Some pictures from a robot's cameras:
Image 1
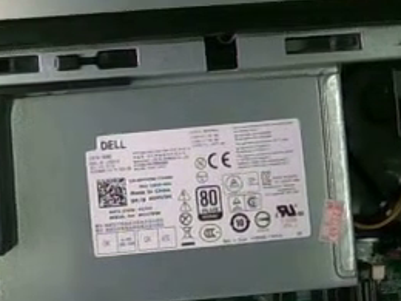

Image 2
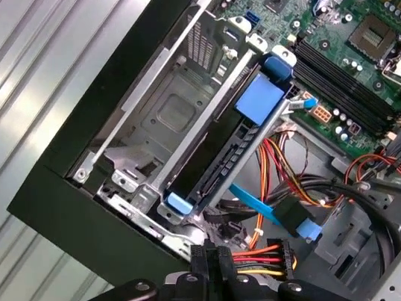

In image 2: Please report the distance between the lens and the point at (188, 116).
About 34.1 cm from the camera.
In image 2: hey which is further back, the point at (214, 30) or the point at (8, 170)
The point at (8, 170) is further away.
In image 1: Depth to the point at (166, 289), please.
It's roughly 21.9 cm from the lens.
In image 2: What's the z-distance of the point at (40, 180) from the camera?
The depth is 16.9 cm.
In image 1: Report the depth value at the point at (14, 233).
Somewhere near 20.9 cm.
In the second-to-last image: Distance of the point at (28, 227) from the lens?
Approximately 21.2 cm.
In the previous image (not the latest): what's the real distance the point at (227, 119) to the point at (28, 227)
Around 8.0 cm.
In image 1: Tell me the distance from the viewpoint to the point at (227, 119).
Roughly 22.1 cm.
